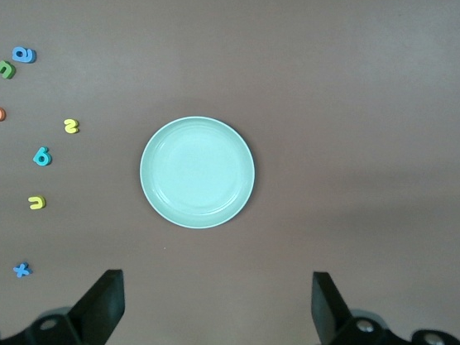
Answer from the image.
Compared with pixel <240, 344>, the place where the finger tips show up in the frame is higher.
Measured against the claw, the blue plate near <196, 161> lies left.
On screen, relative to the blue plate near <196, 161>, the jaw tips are lower.
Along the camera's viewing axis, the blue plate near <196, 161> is 56.9 centimeters out.
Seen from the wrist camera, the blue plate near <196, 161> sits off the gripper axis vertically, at 1.4 centimeters up.
